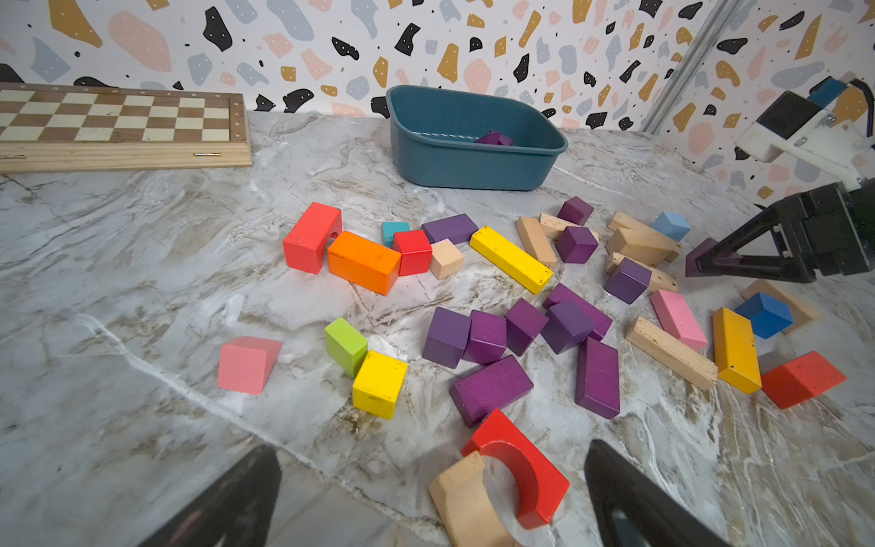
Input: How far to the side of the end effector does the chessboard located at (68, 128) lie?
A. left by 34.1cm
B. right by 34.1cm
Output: A.
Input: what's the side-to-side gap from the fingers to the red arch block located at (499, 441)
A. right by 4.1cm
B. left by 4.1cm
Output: A.
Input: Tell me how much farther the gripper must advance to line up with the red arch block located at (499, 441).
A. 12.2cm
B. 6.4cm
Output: B.
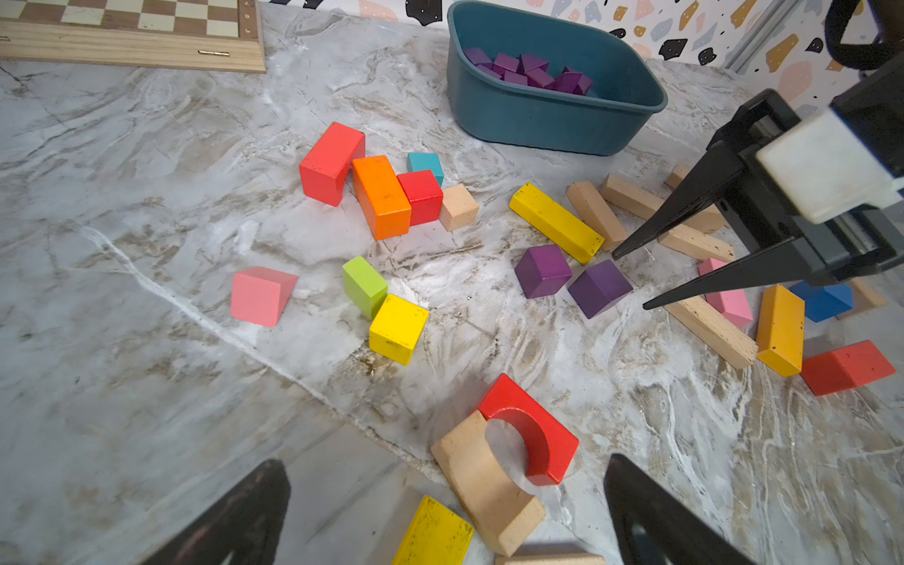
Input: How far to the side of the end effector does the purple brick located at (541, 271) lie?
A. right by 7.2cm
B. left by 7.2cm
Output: A.
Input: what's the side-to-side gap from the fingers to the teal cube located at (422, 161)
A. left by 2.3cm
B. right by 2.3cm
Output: A.
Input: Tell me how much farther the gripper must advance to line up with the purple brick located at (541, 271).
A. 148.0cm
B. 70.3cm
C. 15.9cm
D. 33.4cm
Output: C.
